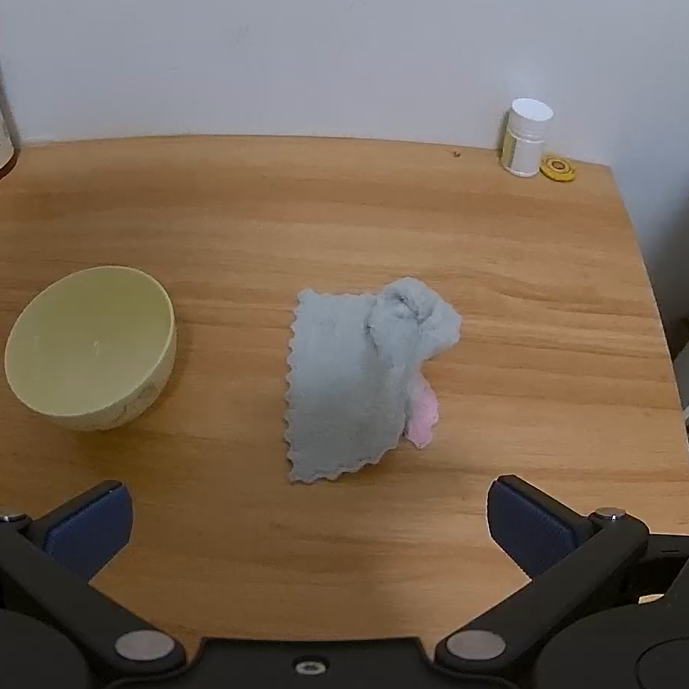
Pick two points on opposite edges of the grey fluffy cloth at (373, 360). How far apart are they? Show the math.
True span ~ 11.2 cm
Endpoints: (367, 463), (377, 294)
Span in pixels = sqrt((377 - 367)**2 + (463 - 294)**2) = 169 px
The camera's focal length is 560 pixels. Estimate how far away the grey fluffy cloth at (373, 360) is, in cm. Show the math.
Distance = focal length * true span / span in pixels = 560 * 11.2 / 169 = 37.1 cm
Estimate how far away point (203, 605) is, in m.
0.307
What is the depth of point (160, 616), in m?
0.303
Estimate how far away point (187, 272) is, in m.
0.455
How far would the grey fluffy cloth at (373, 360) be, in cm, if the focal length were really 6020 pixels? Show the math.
Distance = focal length * true span / span in pixels = 6020 * 11.2 / 169 = 399.0 cm
